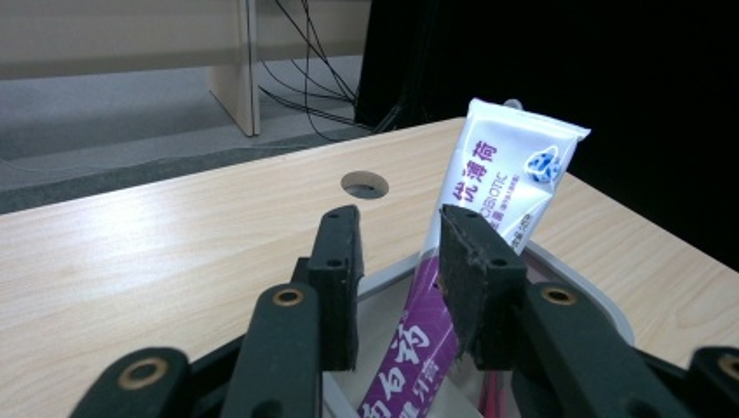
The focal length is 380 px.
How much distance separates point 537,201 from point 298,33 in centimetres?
160.5

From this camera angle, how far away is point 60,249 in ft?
0.892

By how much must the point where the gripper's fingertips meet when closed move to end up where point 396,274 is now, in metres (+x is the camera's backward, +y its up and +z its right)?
(-0.036, -0.018, 0.001)

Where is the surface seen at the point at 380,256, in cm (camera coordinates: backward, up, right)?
(-31.7, -4.0, 0.9)

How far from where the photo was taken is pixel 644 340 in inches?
11.27

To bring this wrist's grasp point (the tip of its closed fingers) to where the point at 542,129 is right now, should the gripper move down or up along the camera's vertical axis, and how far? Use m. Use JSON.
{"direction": "up", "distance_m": 0.037}

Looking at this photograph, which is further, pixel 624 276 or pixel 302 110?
pixel 302 110

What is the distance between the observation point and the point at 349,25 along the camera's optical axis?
1.621 m

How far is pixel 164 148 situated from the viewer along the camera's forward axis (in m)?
1.526

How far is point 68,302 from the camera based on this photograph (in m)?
0.241

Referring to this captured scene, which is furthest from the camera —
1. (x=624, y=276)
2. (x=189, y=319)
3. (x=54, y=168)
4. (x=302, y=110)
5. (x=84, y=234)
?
(x=302, y=110)

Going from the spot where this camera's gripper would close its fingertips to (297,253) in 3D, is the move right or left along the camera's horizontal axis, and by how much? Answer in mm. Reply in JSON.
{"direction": "left", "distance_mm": 68}

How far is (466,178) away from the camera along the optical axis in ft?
0.472

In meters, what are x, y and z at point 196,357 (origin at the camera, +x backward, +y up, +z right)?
(-0.226, -0.089, -0.104)

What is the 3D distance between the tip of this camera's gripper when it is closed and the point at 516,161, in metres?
0.058

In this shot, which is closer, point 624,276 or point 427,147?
point 624,276

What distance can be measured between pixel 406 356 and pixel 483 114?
0.092 metres

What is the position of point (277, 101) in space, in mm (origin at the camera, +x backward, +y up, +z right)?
(-1982, 564, -481)

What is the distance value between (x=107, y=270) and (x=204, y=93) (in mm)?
1937

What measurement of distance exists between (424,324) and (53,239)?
0.973 ft

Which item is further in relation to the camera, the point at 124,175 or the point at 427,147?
the point at 124,175

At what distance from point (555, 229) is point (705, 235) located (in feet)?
1.856

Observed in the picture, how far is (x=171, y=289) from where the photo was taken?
0.851ft

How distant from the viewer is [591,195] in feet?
1.439

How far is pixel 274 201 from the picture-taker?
35.2 cm

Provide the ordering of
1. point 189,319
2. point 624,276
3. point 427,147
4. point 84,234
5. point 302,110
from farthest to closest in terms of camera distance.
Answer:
point 302,110 → point 427,147 → point 624,276 → point 84,234 → point 189,319

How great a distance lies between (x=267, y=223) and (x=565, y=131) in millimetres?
250
